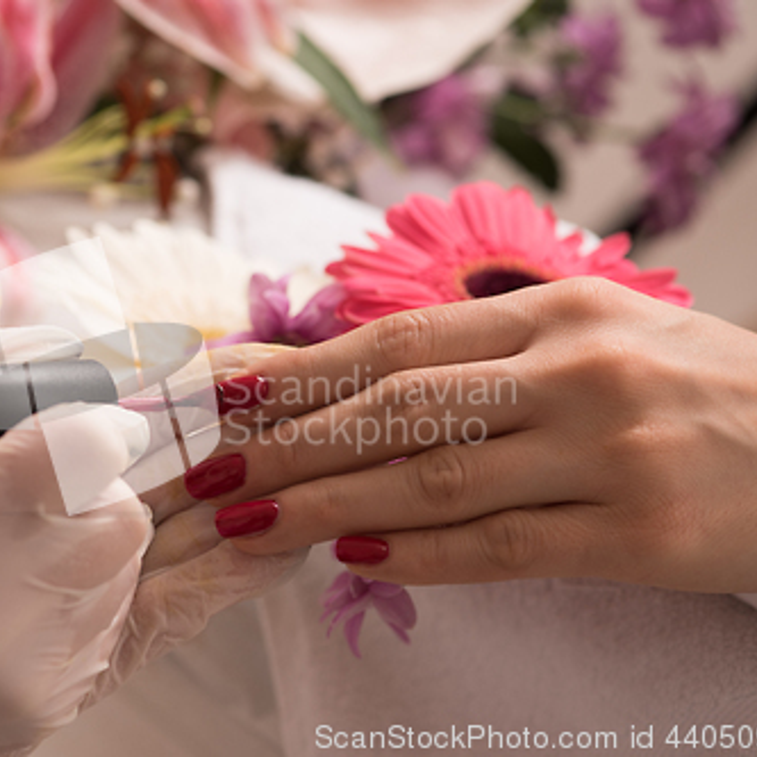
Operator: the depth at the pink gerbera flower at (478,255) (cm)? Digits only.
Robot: 28.3
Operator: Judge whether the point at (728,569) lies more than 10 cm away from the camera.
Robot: yep
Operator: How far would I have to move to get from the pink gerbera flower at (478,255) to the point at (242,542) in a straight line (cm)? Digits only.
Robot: 9.6
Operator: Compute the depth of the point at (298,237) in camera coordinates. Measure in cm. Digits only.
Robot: 36.5
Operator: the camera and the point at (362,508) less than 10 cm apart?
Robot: nope
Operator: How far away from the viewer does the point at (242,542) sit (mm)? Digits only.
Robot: 250
